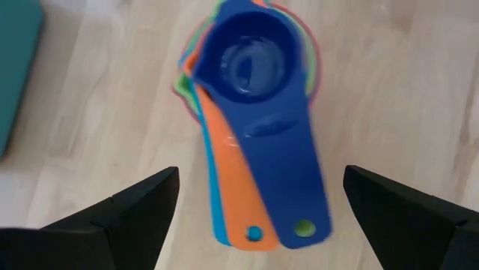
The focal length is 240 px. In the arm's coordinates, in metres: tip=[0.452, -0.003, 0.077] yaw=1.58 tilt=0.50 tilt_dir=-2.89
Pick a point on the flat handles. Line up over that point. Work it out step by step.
Flat handles: at (262, 188)
Going straight down, the gripper lands at: (264, 179)
Gap right in the picture: about -0.001 m
Gap up in the picture: about -0.005 m
Picture right, in the arm's axes = (cos(yaw), sin(yaw)) = (cos(1.58), sin(1.58)) = (-0.009, 1.000)
Picture up, in the arm's axes = (-sin(yaw), cos(yaw)) = (-1.000, -0.009)
Move = gap right * picture right + gap up * picture up = -0.001 * (-0.009, 1.000) + (-0.005) * (-1.000, -0.009) = (0.005, -0.001) m
Goal = tip + move = (0.452, -0.003) + (0.005, -0.001) = (0.457, -0.004) m
Length of the move = sqrt(0.005^2 + (-0.001)^2) = 0.005 m
Lined up before moving (within 0.02 m)? 0.005 < 0.02, so yes
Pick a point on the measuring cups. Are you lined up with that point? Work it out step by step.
Measuring cups: at (251, 67)
Going straight down, the gripper lands at: (264, 179)
Gap right in the picture: about -0.006 m
Gap up in the picture: about 0.059 m
Picture right, in the arm's axes = (cos(yaw), sin(yaw)) = (cos(1.58), sin(1.58)) = (-0.009, 1.000)
Picture up, in the arm's axes = (-sin(yaw), cos(yaw)) = (-1.000, -0.009)
Move = gap right * picture right + gap up * picture up = -0.006 * (-0.009, 1.000) + 0.059 * (-1.000, -0.009) = (-0.059, -0.007) m
Goal = tip + move = (0.452, -0.003) + (-0.059, -0.007) = (0.393, -0.010) m
Length of the move = sqrt((-0.059)^2 + (-0.007)^2) = 0.059 m
Lined up (within 0.02 m)? 0.059 >= 0.02, so no
